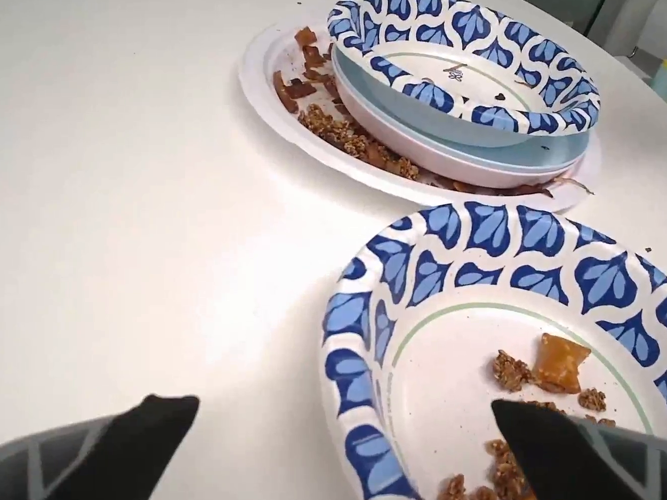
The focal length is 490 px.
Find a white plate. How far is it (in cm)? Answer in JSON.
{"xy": [272, 51], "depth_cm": 33.8}
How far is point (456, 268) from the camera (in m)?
0.223
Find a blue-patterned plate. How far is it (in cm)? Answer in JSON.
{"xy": [451, 58], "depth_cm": 37.4}
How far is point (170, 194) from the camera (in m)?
0.246
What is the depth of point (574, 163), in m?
0.298
